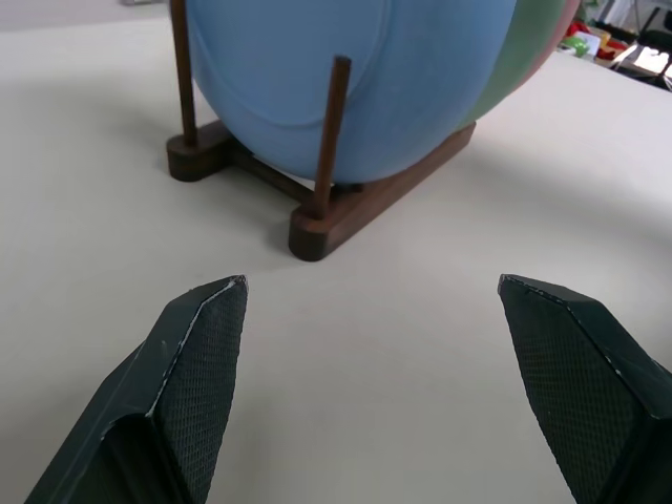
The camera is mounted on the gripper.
### Work out how far the point at (x=555, y=36) is from point (x=492, y=63). Use m. Leave out the unit.
0.065

### Kindly provide the distance between point (x=189, y=347) and point (x=435, y=176). Use m. Leave out the unit.
0.255

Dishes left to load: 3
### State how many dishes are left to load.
3 dishes

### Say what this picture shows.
The picture shows an open gripper facing a rack of colored, rounded dishware on a light table.

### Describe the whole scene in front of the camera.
A dark wooden rack stands on a pale tabletop, holding rounded pieces in blue, green and pink on edge. Two dark gripper fingers with textured inner faces reach in from the lower corners. Some blurry, colorful clutter is visible in the background at the upper right.

### How far into the scene is the point at (x=555, y=36), counting from the camera? Use m. Leave out the unit.
0.199

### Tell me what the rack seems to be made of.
Dark brown wood

